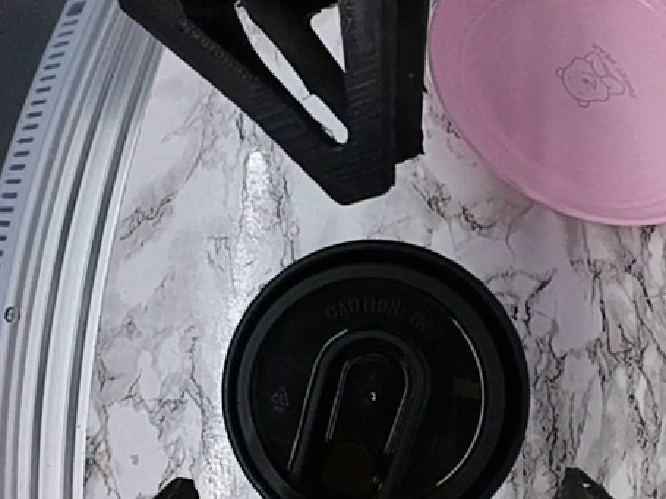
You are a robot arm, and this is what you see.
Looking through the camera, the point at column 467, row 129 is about 10 in away.
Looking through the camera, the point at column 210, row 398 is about 10 in away.
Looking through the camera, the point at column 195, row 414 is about 10 in away.
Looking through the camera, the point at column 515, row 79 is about 11 in away.
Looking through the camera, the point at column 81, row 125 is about 13 in away.
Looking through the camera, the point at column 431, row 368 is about 5 in away.
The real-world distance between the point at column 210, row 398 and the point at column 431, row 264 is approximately 7 in.
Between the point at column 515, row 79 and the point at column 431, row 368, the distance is 8 in.
